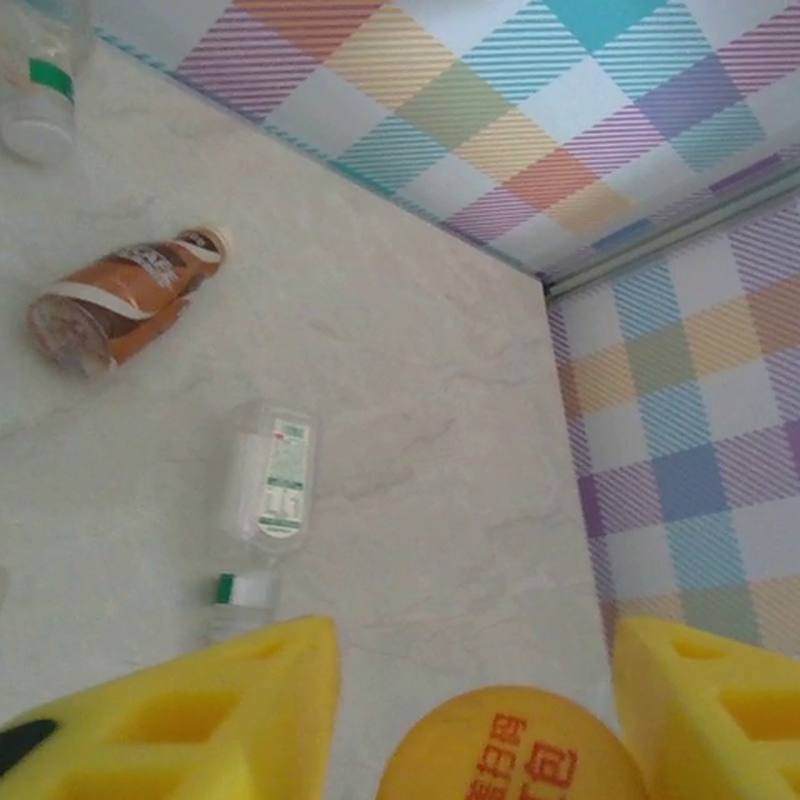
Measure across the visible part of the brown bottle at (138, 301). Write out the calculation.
Actual size ≈ 5.5 cm
Edges: (110, 254), (158, 334)
Size in the image = sqrt((158 - 110)^2 + (334 - 254)^2) = 93 px
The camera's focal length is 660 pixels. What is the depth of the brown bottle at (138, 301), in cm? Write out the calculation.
Depth = focal length * actual size / size in the image = 660 * 5.5 / 93 = 39.0 cm
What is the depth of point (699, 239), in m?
0.89
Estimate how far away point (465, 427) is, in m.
0.71
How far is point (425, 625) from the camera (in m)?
0.58
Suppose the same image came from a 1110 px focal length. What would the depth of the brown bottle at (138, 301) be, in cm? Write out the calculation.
Depth = focal length * actual size / size in the image = 1110 * 5.5 / 93 = 65.6 cm
